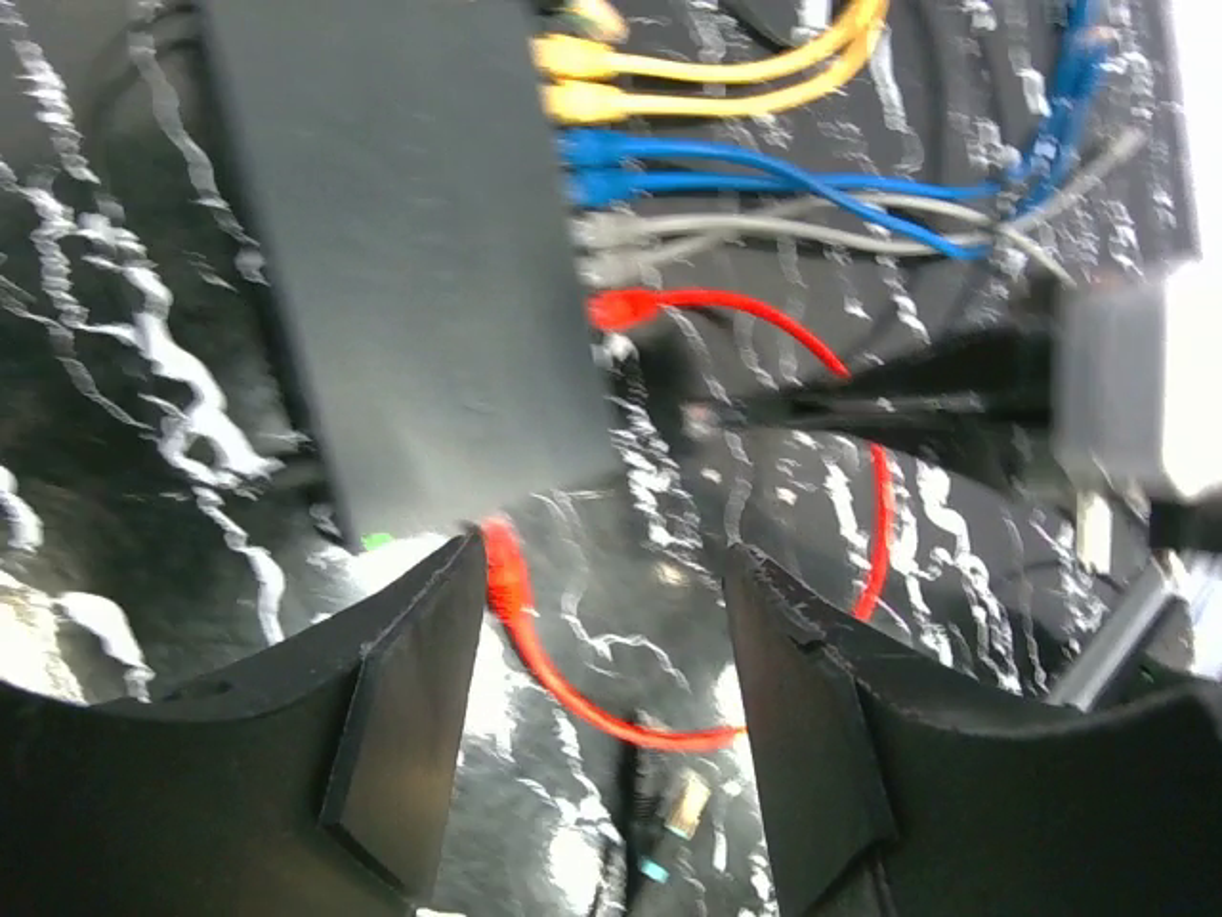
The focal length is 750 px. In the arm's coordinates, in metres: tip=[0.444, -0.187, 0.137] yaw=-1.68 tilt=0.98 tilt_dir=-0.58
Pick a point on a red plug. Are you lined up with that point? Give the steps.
Red plug: at (617, 310)
Where the gripper would land if lowered straight down: (426, 516)
Error right in the image ≈ 0.077 m
Error up in the image ≈ 0.073 m
Image right, in the arm's axes = (cos(yaw), sin(yaw)) = (cos(-1.68), sin(-1.68)) = (-0.109, -0.994)
Image up, in the arm's axes = (-sin(yaw), cos(yaw)) = (0.994, -0.109)
Move = error right × image right + error up × image up = 0.077 × (-0.109, -0.994) + 0.073 × (0.994, -0.109) = (0.064, -0.084) m
Target = tip + move = (0.444, -0.187) + (0.064, -0.084) = (0.508, -0.271) m
Distance to move = √(0.064² + (-0.084)²) = 0.106 m
Lined up (within 0.02 m)? 0.106 ≥ 0.02, so no
